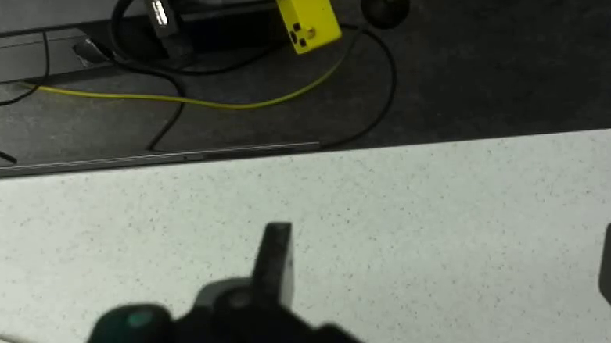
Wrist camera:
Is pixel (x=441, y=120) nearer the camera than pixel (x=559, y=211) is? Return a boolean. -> False
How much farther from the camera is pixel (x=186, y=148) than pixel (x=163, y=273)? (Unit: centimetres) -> Approximately 88 cm
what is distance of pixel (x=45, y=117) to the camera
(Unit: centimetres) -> Approximately 127 cm
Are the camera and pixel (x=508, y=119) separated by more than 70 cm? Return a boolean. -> True
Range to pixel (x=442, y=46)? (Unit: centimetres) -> Approximately 134 cm
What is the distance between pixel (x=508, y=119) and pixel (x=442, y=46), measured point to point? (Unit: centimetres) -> Approximately 24 cm
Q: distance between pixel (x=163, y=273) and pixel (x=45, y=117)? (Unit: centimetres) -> Approximately 99 cm
